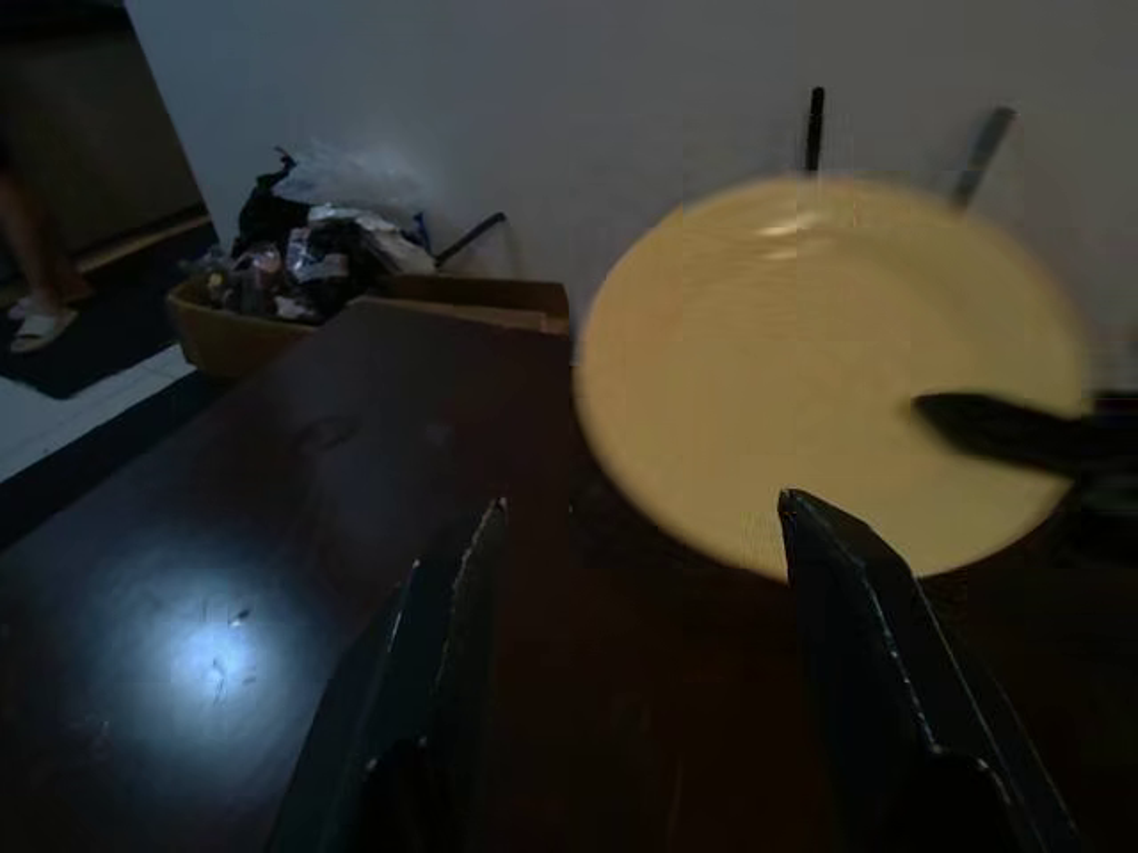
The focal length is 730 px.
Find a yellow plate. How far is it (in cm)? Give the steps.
Position in the image: (829, 363)
Edges: (575, 378), (1090, 378)
Apparent span = 1090 - 575 = 515 px
Physical span ≈ 20.4 cm
Depth = focal length · physical span / apparent span = 730 · 20.4 / 515 = 28.9 cm
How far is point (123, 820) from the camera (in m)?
0.296
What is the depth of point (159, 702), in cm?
34.2
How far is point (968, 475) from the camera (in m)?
0.277
